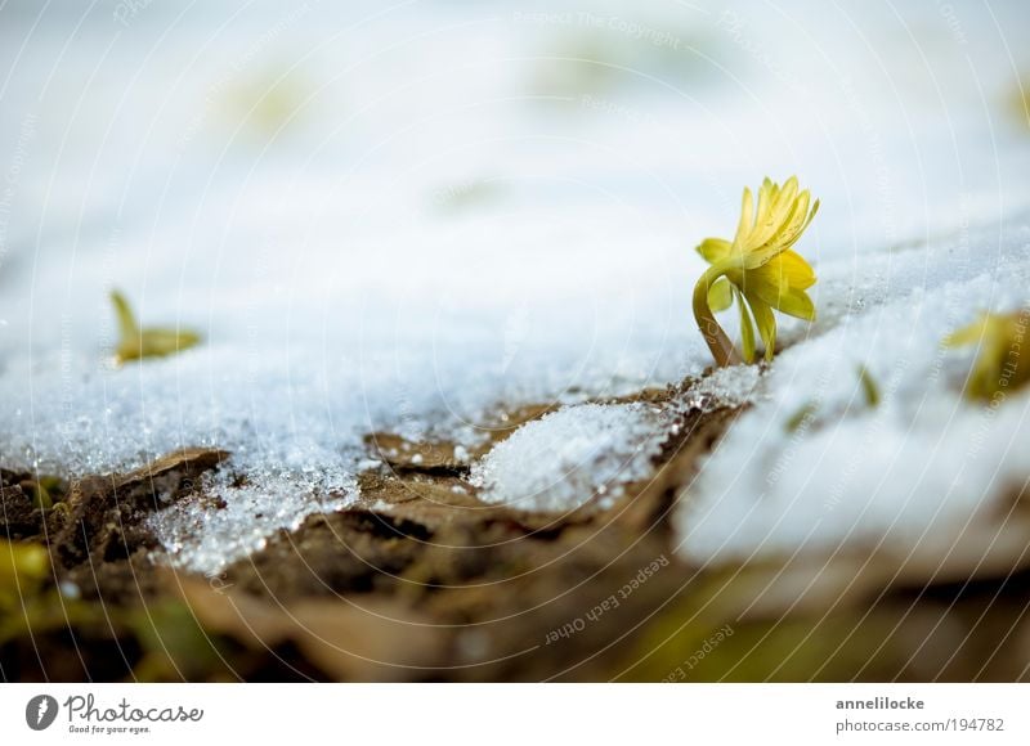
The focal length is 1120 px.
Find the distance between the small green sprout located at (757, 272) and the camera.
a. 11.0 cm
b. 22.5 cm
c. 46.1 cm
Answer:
b.
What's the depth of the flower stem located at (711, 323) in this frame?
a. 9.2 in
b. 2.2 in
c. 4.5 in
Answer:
a.
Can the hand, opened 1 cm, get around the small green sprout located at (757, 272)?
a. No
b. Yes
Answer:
a.
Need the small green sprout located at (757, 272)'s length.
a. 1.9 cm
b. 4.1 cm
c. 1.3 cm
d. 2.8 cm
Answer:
b.
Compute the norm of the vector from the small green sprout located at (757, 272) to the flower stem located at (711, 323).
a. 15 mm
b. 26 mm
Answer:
a.
